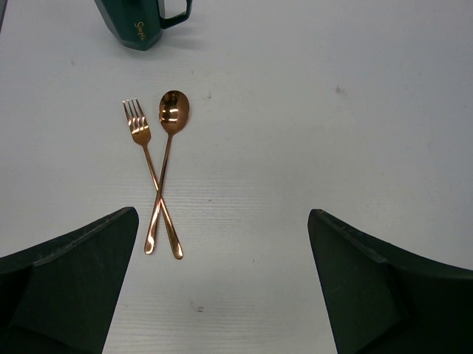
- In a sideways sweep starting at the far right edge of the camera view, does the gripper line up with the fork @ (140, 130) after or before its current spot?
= after
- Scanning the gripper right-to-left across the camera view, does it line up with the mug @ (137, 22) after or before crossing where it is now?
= after
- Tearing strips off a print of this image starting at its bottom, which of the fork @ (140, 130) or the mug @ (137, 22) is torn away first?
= the fork
